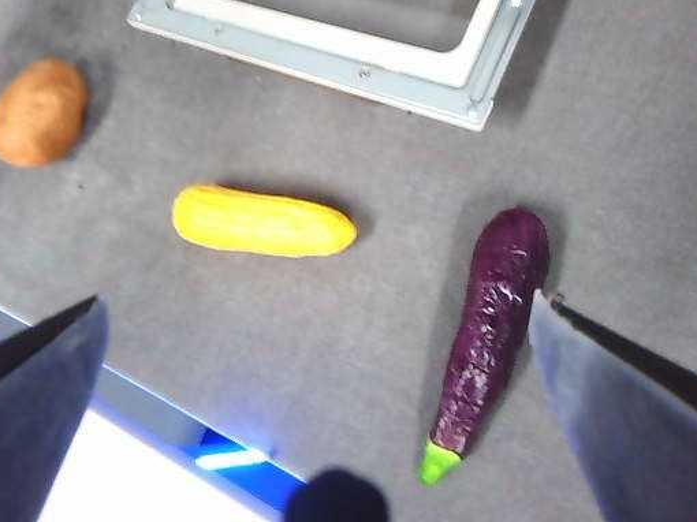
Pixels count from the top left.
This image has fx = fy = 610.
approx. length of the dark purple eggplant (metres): 0.150
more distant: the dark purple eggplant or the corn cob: corn cob
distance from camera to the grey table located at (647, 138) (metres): 0.382
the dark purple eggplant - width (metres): 0.037
